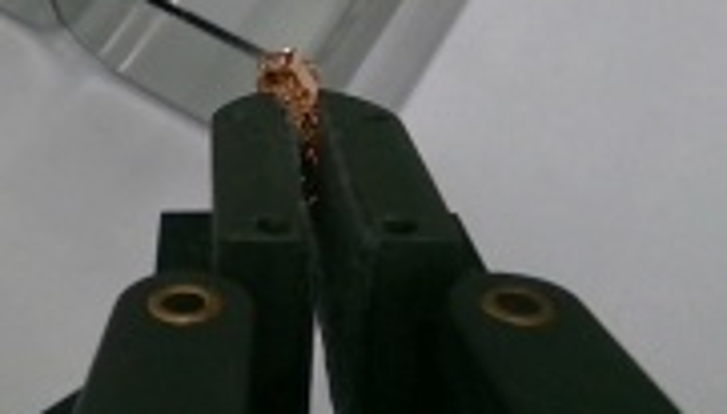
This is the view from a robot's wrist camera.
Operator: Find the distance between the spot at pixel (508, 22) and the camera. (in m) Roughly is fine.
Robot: 0.20m.
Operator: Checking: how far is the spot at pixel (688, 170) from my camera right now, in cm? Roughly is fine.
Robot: 19cm.
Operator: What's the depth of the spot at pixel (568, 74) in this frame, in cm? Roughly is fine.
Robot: 20cm.
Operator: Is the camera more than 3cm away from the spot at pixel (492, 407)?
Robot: Yes.
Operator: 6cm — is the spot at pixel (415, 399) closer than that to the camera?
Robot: No.
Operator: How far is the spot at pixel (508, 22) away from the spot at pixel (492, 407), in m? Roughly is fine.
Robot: 0.15m.
